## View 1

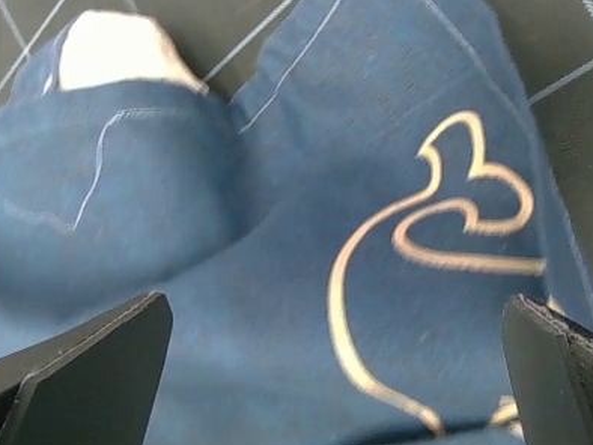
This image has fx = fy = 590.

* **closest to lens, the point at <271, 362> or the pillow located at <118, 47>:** The point at <271, 362>
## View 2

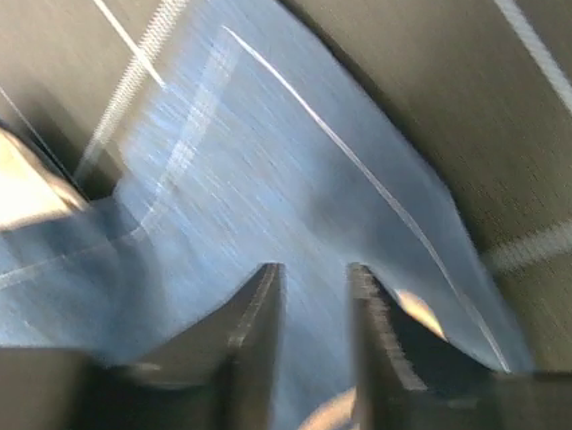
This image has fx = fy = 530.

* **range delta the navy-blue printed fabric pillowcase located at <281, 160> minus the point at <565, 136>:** 2 in
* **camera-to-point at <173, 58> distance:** 7 in
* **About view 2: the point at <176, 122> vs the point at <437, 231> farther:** The point at <176, 122>
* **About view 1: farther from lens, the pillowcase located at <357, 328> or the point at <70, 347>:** The pillowcase located at <357, 328>
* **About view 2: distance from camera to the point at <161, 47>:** 7 in
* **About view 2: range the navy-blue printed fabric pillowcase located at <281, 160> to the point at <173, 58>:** 2 in
